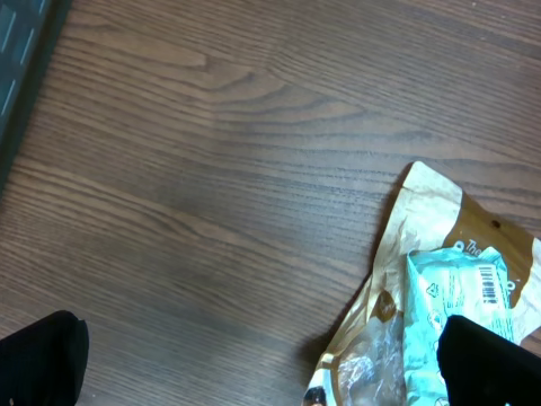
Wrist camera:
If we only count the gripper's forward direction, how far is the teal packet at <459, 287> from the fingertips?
The fingertips would draw even with the teal packet at <459, 287> after a forward move of 0.119 m.
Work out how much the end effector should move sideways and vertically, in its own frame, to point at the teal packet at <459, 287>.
To line the gripper up with the teal packet at <459, 287> in its own frame, it should move 0.133 m right and 0.081 m down.
